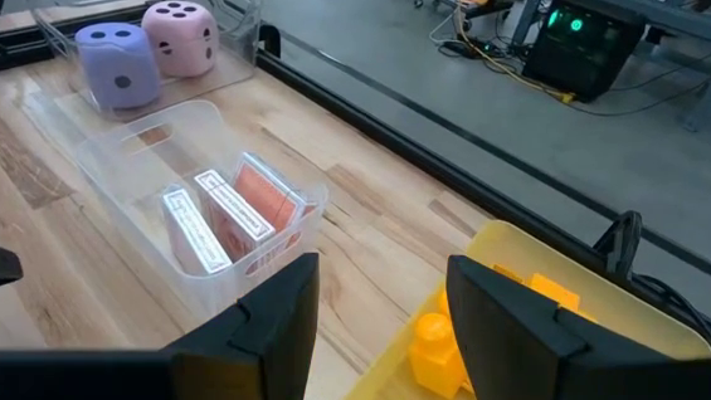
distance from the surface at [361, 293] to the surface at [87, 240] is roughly 260 millimetres
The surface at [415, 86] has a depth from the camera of 2517 millimetres.
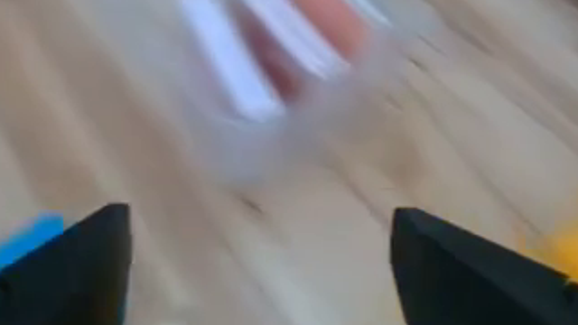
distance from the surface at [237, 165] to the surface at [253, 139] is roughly 39 millimetres
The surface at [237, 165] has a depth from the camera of 329 millimetres.
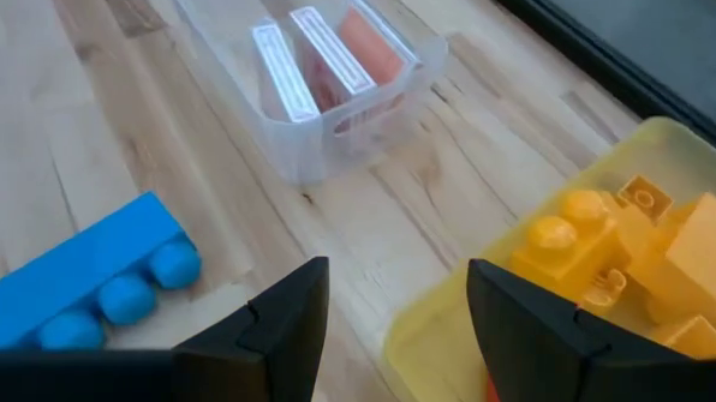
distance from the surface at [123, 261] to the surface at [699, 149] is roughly 372 millimetres
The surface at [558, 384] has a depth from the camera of 64 millimetres.
